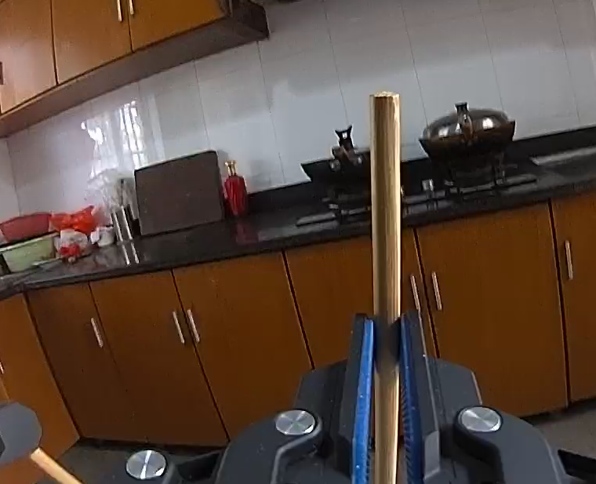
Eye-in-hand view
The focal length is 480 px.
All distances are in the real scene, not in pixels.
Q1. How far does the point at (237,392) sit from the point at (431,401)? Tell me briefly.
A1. Straight line: 1.6 m.

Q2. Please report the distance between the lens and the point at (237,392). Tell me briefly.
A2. Roughly 1.6 m.

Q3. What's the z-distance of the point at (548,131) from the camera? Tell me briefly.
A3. 1.6 m or so.

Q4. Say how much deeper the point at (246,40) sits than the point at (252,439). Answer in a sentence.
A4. The gap is 1.8 m.

